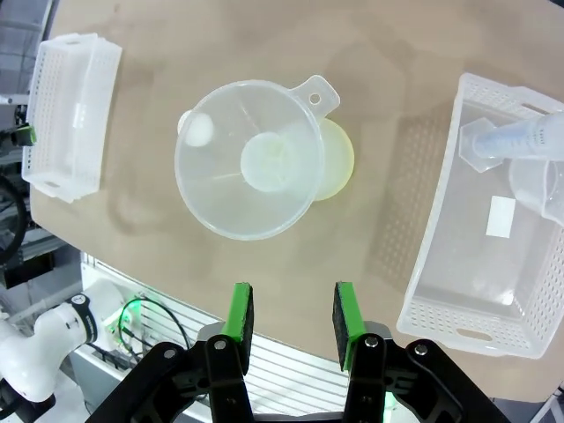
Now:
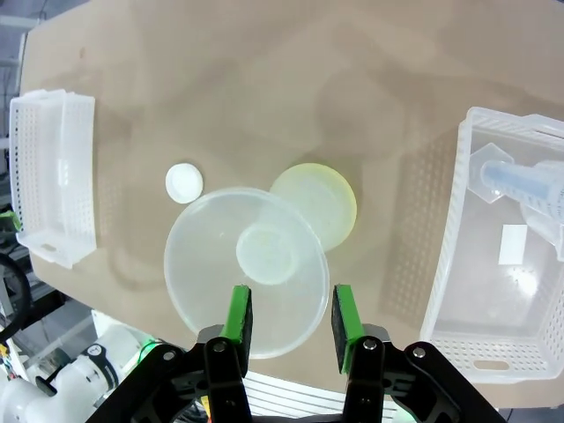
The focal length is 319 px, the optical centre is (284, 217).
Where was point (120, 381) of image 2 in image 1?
[99, 335]
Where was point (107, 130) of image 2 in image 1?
[129, 77]
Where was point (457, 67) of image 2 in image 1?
[457, 48]
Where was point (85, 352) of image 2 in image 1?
[69, 300]
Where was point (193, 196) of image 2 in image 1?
[204, 141]
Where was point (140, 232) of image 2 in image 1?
[145, 174]
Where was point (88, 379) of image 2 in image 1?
[68, 326]
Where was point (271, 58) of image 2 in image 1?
[291, 24]
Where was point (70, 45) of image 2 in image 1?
out of view
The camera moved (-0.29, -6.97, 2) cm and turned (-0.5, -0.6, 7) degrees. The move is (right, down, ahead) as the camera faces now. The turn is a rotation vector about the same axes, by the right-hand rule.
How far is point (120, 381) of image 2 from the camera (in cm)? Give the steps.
Match in image 1: (99, 335)
Lens distortion: too large to triangulate
Depth by eye ≈ 65.0 cm
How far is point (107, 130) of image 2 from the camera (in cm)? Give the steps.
Match in image 1: (129, 77)
Lens distortion: too large to triangulate
Depth by eye ≈ 44.1 cm
